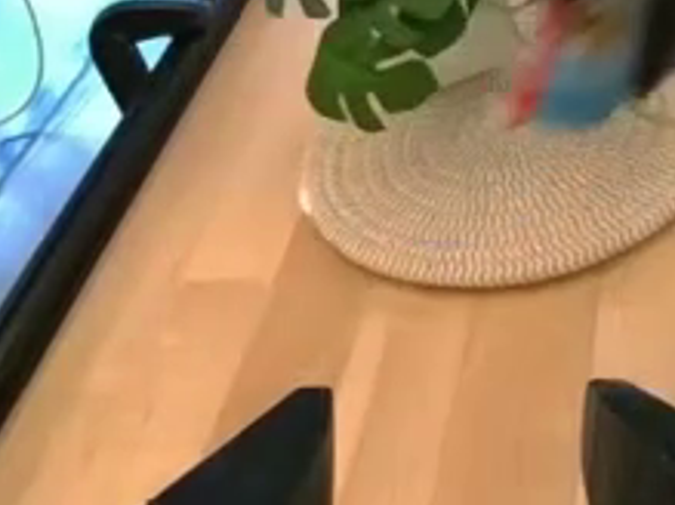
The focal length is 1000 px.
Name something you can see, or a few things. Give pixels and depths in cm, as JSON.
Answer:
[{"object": "round woven mat", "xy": [510, 192], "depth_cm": 42.1}]

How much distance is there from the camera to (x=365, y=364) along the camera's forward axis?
1.271 feet

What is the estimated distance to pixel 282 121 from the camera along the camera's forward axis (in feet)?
1.73

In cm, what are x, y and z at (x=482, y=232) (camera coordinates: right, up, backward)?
(6.0, 0.8, -41.1)

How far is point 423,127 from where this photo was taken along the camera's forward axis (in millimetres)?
468

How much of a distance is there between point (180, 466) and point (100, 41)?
32.9 centimetres

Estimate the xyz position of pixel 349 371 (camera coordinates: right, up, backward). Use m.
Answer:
(0.005, -0.046, -0.387)

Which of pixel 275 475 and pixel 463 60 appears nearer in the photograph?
pixel 275 475

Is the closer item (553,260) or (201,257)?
(553,260)

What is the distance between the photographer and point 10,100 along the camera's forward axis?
2.55 m

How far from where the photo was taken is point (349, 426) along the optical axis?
36.7 cm

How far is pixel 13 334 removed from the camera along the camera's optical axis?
441mm

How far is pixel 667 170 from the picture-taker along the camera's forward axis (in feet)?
1.33

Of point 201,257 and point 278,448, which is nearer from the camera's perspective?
point 278,448

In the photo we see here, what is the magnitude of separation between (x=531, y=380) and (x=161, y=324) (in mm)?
167

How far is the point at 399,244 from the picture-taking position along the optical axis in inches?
16.58

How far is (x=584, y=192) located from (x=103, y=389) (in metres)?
0.22

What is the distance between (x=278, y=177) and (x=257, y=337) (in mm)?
105
